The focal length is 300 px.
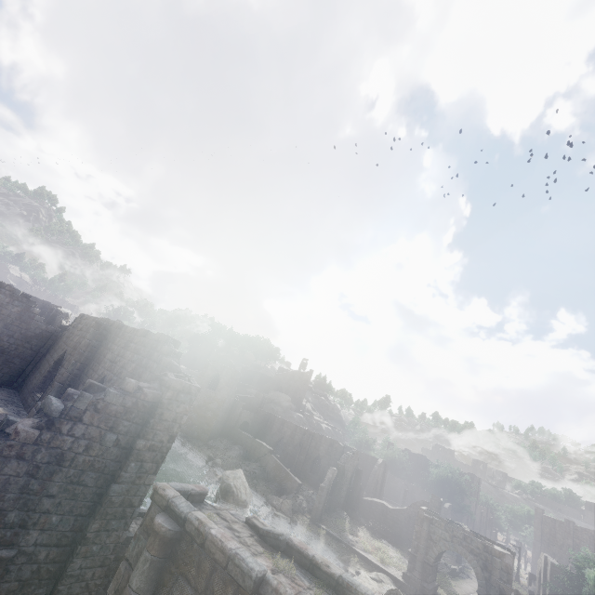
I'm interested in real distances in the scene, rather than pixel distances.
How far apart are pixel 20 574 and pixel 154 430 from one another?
4635mm

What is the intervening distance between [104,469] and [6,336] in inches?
781

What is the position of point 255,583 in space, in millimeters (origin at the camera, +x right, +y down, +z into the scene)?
(-738, 4989, 5191)

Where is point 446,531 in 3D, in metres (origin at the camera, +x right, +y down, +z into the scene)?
(13.71, 21.49, 27.34)

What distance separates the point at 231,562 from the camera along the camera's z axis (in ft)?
18.2

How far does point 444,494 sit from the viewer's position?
6172 centimetres

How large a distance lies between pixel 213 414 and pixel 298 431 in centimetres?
1494

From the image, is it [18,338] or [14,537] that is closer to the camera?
[14,537]

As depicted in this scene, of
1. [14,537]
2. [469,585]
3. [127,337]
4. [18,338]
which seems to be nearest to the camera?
[14,537]

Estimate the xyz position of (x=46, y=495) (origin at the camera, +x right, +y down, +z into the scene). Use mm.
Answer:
(-7377, 5822, 8727)

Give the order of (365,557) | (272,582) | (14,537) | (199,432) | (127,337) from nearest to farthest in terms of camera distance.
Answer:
(272,582) → (14,537) → (127,337) → (365,557) → (199,432)

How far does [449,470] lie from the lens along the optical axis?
63.5m

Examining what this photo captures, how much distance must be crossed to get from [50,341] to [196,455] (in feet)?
81.5

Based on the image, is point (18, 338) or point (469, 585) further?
point (469, 585)

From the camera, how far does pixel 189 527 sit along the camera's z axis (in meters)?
6.31

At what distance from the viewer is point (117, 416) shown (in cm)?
1001

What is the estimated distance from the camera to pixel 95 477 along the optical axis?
31.5 ft

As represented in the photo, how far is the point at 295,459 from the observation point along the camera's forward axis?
48719mm

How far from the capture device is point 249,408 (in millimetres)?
55719

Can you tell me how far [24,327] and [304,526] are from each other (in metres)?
32.4

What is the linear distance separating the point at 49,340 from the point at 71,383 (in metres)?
10.0

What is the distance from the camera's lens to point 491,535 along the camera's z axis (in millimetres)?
78438

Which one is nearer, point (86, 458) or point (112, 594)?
point (112, 594)
